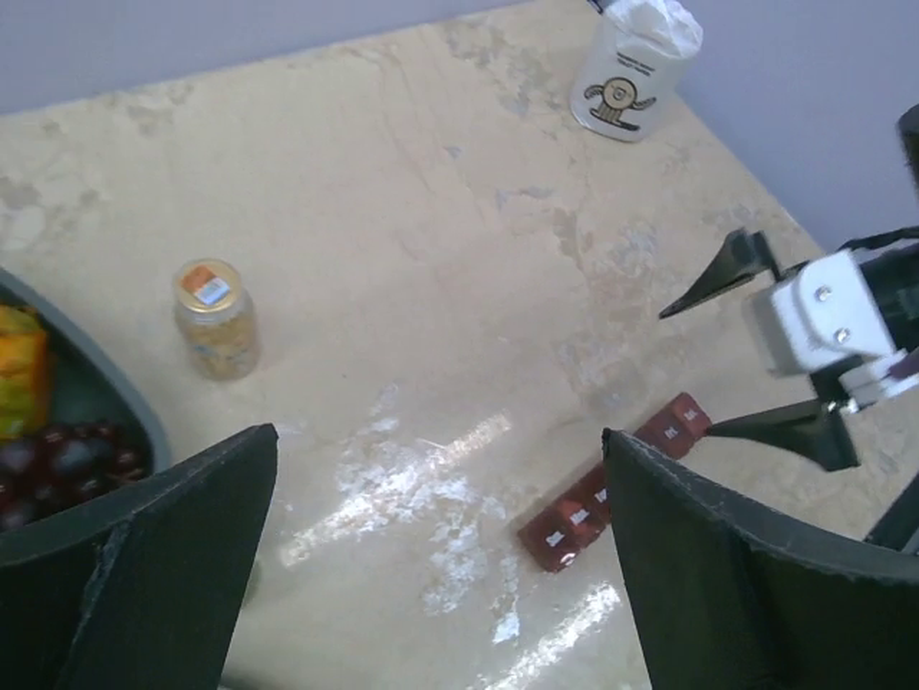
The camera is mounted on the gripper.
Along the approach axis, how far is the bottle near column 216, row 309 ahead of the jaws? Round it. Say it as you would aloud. Sixteen centimetres
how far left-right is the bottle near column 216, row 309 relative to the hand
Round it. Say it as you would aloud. Left: fourteen centimetres
